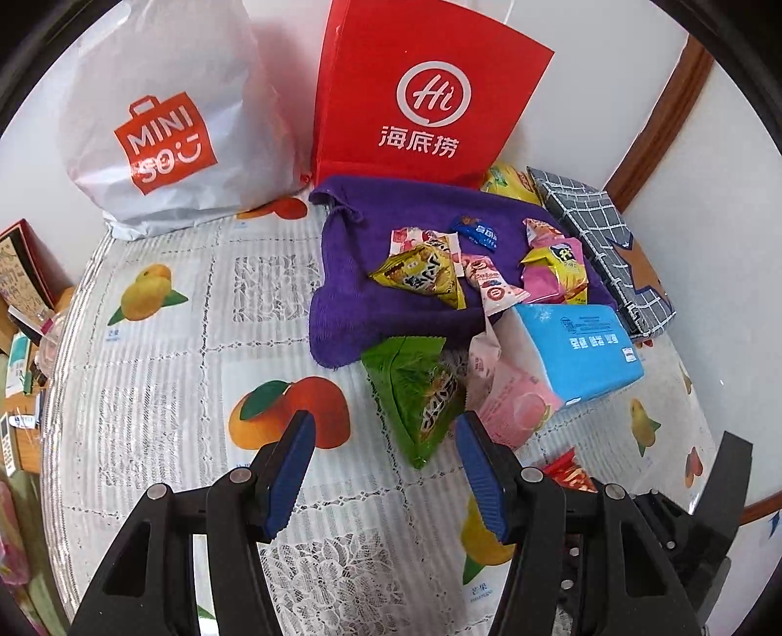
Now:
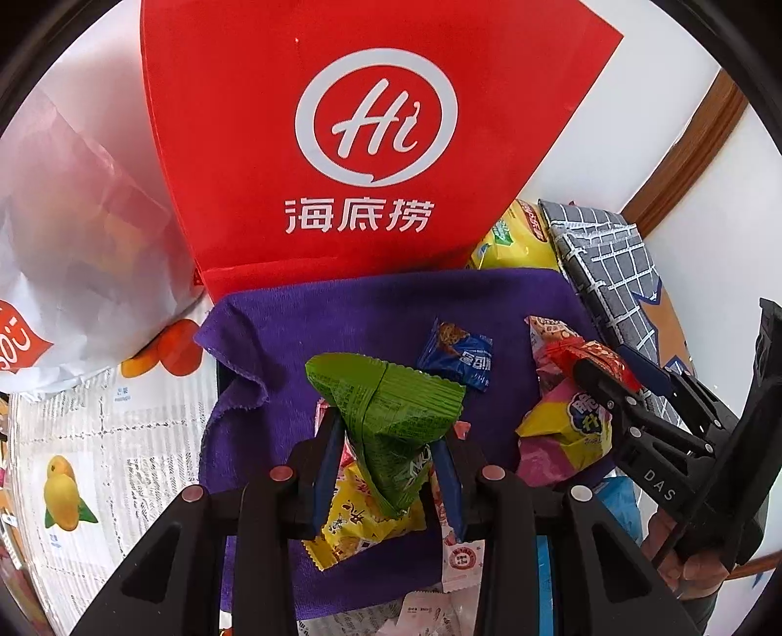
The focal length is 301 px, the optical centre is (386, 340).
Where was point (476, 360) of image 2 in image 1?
[486, 232]
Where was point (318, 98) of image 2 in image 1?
[409, 79]
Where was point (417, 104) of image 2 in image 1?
[452, 87]
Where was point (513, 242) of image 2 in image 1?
[508, 186]
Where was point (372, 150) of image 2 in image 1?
[430, 107]
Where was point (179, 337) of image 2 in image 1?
[288, 203]
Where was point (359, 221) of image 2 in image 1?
[418, 146]
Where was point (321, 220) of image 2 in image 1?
[399, 141]
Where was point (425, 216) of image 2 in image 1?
[453, 148]
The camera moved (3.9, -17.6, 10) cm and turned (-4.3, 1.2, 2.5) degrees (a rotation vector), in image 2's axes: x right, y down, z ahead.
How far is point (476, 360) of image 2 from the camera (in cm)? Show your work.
Same point in image 1: (486, 232)
Lens distortion: too large to triangulate
Depth ≈ 22.6 cm
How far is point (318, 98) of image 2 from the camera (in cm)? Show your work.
Same point in image 1: (409, 79)
Lens distortion: too large to triangulate
Depth ≈ 10.1 cm
